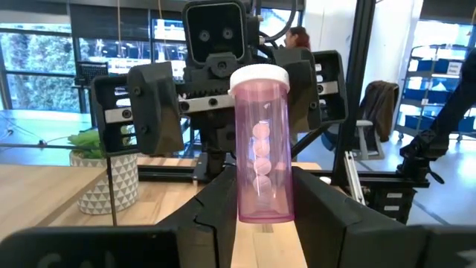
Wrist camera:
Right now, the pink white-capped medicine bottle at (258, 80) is 4.3 centimetres from the gripper tips.
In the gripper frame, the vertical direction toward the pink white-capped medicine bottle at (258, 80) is up.
